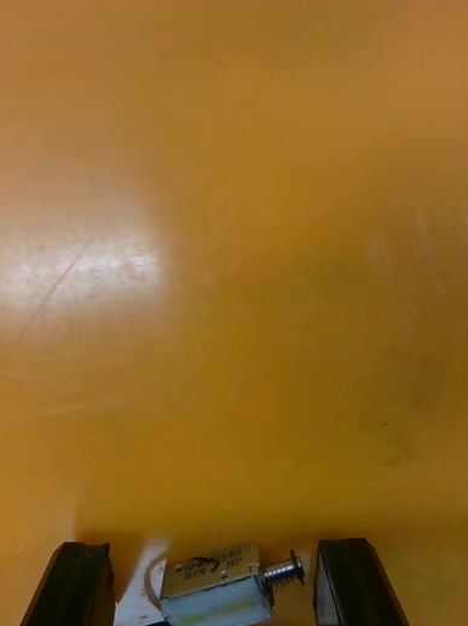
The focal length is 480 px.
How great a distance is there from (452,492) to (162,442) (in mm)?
61

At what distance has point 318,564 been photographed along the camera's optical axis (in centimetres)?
9.4

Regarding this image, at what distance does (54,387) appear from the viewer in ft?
0.316

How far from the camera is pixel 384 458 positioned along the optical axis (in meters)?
0.097

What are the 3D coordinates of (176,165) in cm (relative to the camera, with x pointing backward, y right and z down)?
(-9.1, -1.1, -2.8)

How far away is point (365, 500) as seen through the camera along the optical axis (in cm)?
9.9

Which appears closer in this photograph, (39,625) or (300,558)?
(39,625)

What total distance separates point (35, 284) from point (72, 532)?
0.175ft

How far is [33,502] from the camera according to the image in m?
0.099

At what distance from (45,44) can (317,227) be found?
0.061m

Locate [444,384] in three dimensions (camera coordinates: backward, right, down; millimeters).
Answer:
(-96, 42, 14)

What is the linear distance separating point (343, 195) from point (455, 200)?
0.069ft

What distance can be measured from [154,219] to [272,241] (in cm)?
2.3

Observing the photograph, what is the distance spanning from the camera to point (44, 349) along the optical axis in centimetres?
9.6

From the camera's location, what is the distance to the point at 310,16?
88 mm

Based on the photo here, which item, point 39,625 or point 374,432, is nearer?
point 39,625

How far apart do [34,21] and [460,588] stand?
0.142 metres

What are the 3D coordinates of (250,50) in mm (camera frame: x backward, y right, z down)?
(-89, 3, -48)

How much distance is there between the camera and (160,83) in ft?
0.294

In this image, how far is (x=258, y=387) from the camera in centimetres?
9.6
